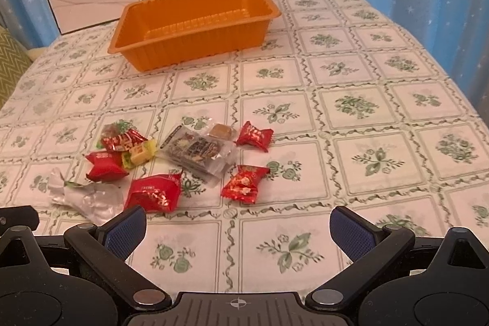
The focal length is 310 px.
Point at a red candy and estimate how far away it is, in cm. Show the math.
Position in the image: (251, 136)
Edges: (240, 132), (270, 141)
Span in the image = sqrt((270 - 240)**2 + (141 - 132)**2) = 31 px
True span ~ 3.3 cm
Depth = focal length * true span / span in the image = 310 * 3.3 / 31 = 33.0 cm
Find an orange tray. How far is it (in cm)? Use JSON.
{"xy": [153, 20], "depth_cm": 58.7}
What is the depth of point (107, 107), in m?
0.43
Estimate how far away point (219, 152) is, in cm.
30.7
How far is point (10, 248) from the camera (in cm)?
6.4
